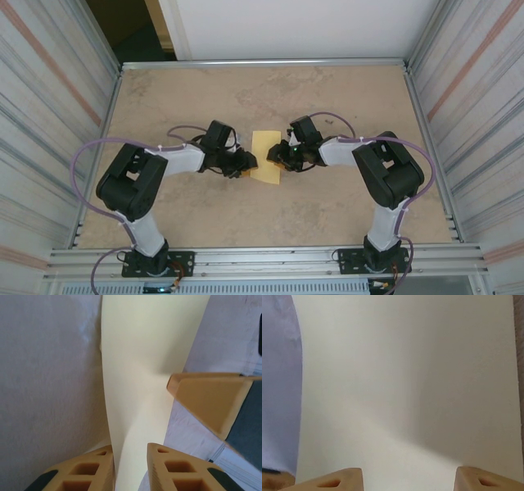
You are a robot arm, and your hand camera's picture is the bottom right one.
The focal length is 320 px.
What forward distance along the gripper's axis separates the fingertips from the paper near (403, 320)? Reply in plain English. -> The approach depth from the fingertips to the paper near (403, 320) is about 18 mm.
